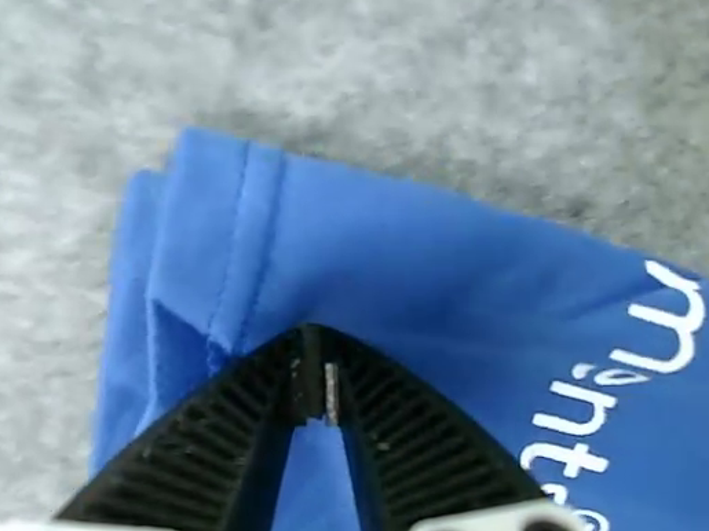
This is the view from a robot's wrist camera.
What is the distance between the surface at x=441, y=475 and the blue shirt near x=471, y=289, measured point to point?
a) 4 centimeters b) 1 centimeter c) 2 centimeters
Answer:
a)
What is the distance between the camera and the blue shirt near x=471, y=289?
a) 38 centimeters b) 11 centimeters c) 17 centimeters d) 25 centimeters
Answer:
b)
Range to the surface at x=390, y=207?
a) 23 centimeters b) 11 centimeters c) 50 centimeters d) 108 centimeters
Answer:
b)
